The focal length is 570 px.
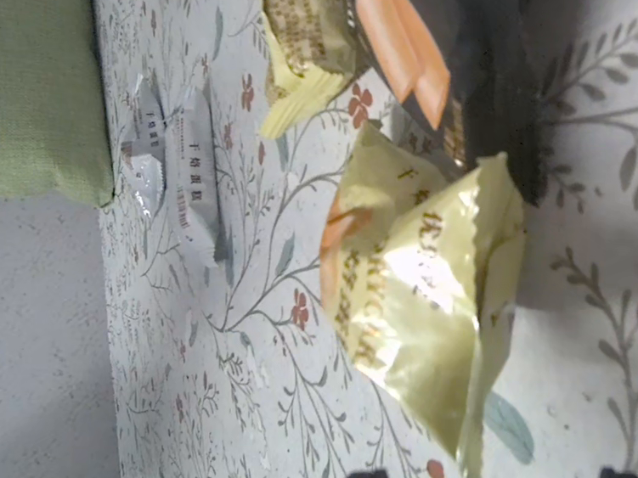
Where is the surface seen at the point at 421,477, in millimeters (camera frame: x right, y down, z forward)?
(31, 63, 167)

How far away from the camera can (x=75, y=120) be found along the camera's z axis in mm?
649

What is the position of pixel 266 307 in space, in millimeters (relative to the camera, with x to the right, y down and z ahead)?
(-19, 27, 275)

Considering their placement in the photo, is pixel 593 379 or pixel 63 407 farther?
pixel 63 407

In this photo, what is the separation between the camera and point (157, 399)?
53.5cm

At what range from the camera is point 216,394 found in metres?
0.367

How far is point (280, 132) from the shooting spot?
20.0cm

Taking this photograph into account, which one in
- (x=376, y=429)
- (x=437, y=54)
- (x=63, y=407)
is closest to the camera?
(x=437, y=54)

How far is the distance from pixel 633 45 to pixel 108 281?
28.53 inches

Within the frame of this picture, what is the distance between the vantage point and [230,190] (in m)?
0.311

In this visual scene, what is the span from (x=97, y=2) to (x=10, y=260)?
1.071 feet

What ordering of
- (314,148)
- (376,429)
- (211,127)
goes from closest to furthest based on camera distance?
1. (376,429)
2. (314,148)
3. (211,127)

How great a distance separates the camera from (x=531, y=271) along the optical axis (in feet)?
0.385

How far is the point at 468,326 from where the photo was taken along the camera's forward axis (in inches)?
3.74

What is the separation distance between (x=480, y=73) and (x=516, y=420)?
76 millimetres

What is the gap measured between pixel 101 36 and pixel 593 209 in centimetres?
65.4

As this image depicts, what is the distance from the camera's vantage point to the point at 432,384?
4.03 inches

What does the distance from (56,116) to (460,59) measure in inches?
24.05

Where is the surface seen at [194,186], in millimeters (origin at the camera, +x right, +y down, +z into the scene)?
(-59, -27, 325)

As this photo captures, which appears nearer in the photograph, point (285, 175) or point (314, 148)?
point (314, 148)

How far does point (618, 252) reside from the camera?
9.6 centimetres

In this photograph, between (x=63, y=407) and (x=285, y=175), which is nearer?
(x=285, y=175)

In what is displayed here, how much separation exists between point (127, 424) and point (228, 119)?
476 mm
